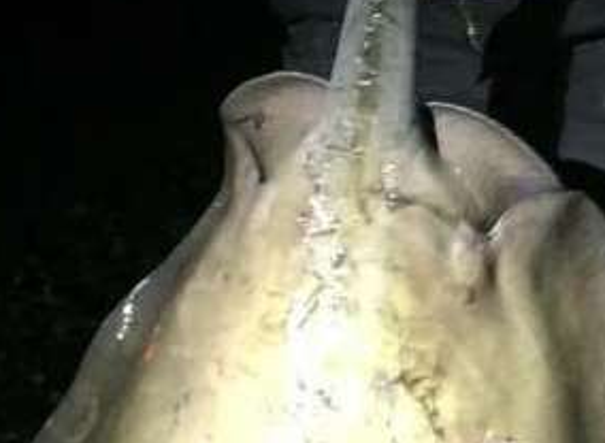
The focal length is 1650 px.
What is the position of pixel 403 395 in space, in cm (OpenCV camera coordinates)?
(7, 12, 111)

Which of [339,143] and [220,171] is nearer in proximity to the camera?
[339,143]

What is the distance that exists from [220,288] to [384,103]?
181 mm

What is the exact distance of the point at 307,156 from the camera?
1200mm

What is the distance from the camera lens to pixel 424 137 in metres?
1.18

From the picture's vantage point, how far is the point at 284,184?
3.97 ft

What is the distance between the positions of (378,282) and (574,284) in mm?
135

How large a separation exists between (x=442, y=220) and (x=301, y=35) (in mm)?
472

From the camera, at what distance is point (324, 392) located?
1121 millimetres

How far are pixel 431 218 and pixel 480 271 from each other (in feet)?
0.17

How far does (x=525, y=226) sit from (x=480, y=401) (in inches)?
4.9

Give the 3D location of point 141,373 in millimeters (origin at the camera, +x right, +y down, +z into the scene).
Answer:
(-121, 115, 1256)

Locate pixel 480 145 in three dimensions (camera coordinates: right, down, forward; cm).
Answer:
(13, -5, 119)

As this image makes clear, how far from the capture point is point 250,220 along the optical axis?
4.01 feet

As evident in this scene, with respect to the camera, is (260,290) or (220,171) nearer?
(260,290)

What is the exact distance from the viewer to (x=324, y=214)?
1.17 m

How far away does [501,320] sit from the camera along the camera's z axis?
3.74 feet

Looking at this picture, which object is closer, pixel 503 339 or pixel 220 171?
pixel 503 339

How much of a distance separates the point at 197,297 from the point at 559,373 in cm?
28

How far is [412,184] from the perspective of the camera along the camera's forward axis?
1.17 m

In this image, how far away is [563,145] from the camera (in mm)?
1453
